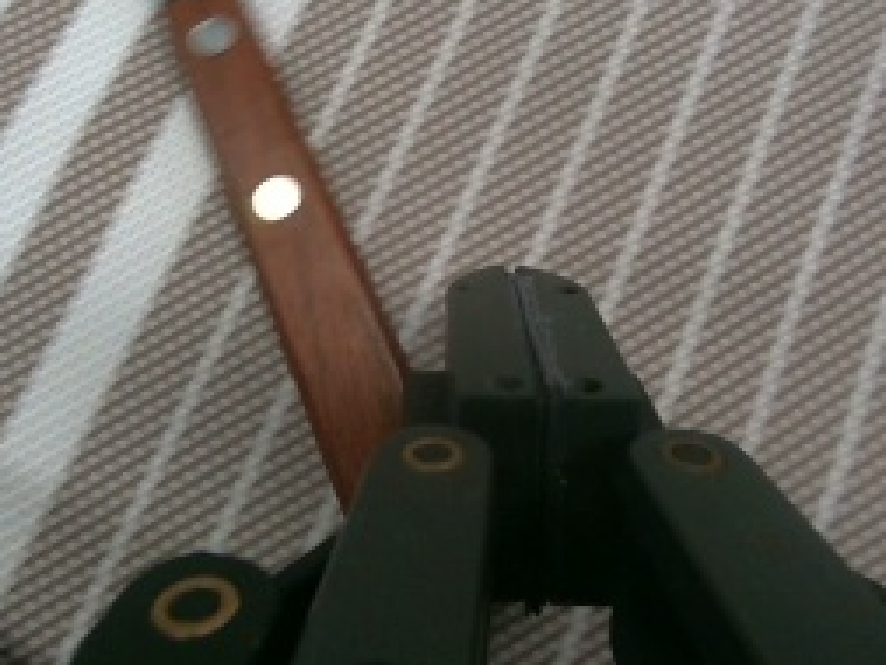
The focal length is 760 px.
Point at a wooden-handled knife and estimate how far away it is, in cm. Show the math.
Pixel: (288, 264)
Edge pixels: (224, 188), (309, 157)
Size in pixels = √((309 − 224)² + (188 − 157)²) = 90 px
True size ≈ 1.3 cm
Depth = focal length × true size ÷ size in pixels = 760 × 1.3 ÷ 90 = 11.0 cm
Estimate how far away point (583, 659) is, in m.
0.105
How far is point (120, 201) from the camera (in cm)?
11.8
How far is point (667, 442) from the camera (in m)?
0.072
